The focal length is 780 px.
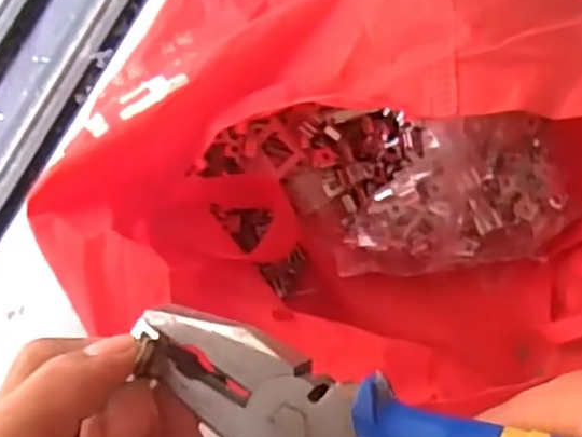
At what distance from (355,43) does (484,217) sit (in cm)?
12.8

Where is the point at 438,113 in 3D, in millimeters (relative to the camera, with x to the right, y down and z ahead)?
(77, -54, 394)

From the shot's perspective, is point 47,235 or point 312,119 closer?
point 47,235

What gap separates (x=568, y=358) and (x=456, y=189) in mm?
116

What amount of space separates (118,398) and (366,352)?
221mm

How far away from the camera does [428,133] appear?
468 millimetres

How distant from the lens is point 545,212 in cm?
44.6

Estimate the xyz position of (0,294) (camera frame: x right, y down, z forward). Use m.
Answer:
(-0.196, 0.052, 0.562)

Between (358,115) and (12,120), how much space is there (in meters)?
0.26

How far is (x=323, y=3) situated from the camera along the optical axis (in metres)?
0.42

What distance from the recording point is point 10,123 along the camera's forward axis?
583 mm

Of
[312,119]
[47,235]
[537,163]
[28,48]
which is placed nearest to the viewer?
[47,235]

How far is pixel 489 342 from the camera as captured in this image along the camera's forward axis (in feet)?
1.55

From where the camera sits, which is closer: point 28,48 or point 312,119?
point 312,119

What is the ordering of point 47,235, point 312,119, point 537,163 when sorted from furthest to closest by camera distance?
point 312,119 → point 537,163 → point 47,235

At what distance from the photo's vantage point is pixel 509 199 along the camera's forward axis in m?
0.45

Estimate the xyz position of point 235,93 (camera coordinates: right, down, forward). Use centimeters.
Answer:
(-2.8, -6.7, 42.4)

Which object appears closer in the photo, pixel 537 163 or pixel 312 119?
pixel 537 163

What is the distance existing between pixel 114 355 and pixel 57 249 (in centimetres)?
18.8

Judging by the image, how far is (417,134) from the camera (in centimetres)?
47.1

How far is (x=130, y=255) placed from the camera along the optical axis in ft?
1.27

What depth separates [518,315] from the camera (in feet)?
1.54

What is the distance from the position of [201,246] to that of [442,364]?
5.92 inches
